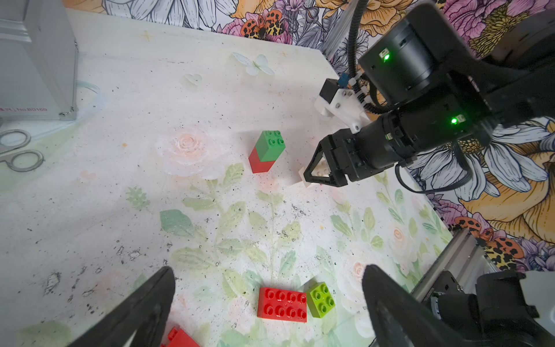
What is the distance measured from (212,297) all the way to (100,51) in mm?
437

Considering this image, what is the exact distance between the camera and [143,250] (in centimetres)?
23.9

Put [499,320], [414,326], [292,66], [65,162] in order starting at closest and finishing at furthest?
[414,326] → [65,162] → [499,320] → [292,66]

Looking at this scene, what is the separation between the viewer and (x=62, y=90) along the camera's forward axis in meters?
0.25

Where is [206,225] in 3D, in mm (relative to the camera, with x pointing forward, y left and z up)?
(281, 94, -78)

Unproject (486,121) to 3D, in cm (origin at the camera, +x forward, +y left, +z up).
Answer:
(18.2, -20.1, 4.0)

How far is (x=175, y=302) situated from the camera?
0.23 metres

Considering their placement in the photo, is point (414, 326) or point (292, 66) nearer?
point (414, 326)

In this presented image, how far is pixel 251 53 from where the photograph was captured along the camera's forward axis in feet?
1.80

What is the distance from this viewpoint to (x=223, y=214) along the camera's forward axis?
0.980 feet

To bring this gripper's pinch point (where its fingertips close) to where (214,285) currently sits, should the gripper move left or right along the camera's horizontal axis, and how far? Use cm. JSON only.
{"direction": "left", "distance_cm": 7.3}

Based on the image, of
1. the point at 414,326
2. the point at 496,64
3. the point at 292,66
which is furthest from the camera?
the point at 292,66

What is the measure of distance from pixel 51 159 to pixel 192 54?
32.2 centimetres

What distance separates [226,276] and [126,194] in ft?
0.55

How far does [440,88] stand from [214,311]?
33.2 cm

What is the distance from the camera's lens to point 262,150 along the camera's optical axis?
32.1 cm

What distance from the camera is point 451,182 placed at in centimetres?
56.1

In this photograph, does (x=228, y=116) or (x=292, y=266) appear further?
(x=228, y=116)

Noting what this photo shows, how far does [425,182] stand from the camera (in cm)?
61.4

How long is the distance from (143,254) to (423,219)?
1.958ft

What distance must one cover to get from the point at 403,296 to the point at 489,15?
2.277 feet

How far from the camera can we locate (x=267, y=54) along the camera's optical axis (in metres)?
0.58

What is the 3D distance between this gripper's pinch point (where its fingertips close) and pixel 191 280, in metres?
0.20

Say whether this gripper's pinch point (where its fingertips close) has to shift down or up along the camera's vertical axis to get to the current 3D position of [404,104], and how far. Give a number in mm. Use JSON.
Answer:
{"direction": "up", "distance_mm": 110}

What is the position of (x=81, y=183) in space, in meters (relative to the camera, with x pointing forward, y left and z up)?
(0.246, 0.241, -0.019)

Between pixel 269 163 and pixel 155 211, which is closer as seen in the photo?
pixel 155 211

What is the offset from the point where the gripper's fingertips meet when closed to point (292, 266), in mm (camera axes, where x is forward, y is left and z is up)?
(208, -33, -93)
